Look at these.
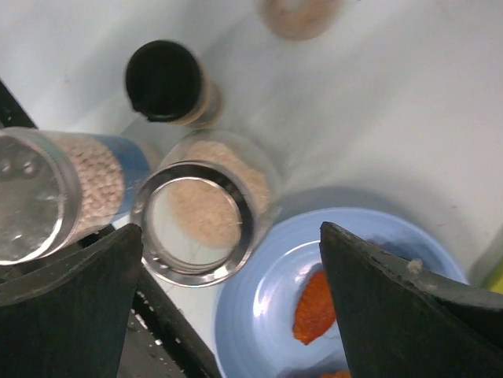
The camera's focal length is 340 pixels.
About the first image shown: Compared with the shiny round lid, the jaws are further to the right in the image.
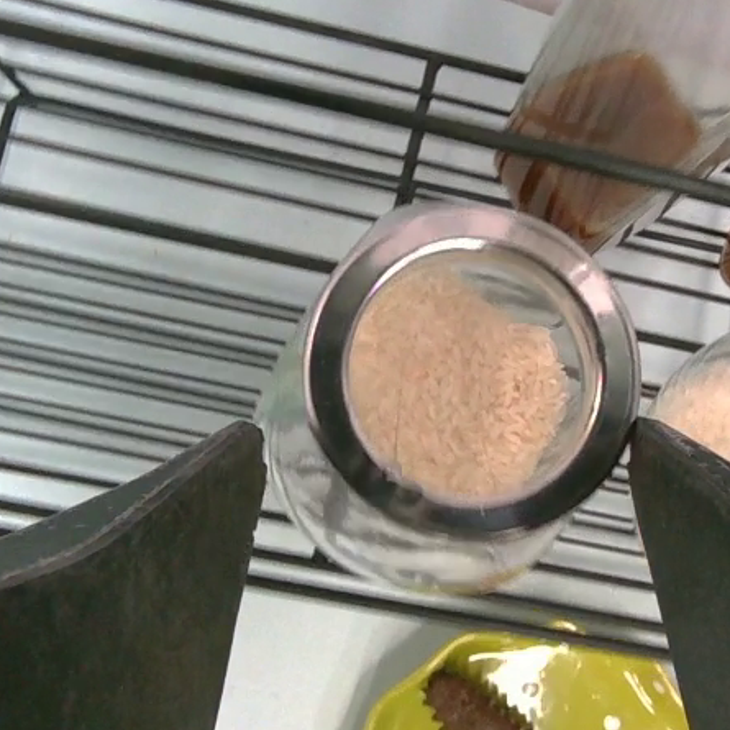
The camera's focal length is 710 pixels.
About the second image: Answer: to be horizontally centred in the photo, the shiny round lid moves left.
